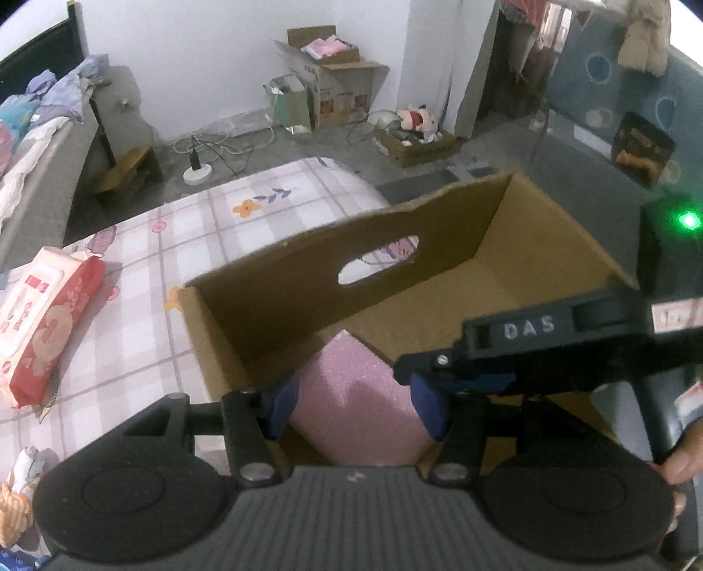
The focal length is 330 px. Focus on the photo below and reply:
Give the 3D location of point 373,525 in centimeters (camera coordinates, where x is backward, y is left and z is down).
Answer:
(-4.6, -0.3, 3.7)

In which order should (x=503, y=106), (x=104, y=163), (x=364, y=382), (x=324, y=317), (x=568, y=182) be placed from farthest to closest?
(x=503, y=106), (x=104, y=163), (x=568, y=182), (x=324, y=317), (x=364, y=382)

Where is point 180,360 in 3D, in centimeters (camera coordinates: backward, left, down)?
(-25.7, 15.3, 5.1)

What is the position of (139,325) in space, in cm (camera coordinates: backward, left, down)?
(-27.3, 21.1, 2.3)

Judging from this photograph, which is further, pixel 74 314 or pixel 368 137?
pixel 368 137

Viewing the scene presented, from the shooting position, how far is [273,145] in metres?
1.342

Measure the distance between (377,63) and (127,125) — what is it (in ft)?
4.071

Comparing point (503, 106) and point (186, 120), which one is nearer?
point (186, 120)

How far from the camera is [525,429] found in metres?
0.077

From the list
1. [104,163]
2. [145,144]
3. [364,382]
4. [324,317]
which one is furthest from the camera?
[145,144]

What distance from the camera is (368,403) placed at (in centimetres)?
22.1

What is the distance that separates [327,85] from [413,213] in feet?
4.493

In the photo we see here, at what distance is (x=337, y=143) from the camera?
1.363 m

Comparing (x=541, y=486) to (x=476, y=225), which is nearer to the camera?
(x=541, y=486)

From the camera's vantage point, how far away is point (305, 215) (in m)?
0.366

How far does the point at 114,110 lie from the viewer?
106.2 centimetres

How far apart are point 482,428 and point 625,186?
1.117 m

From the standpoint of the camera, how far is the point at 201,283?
0.543 feet

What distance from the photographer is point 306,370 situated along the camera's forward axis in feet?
0.761

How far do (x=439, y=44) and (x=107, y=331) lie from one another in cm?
147.9

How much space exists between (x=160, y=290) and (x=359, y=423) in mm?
241

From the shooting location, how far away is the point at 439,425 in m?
0.095

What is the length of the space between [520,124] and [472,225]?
80.67 inches
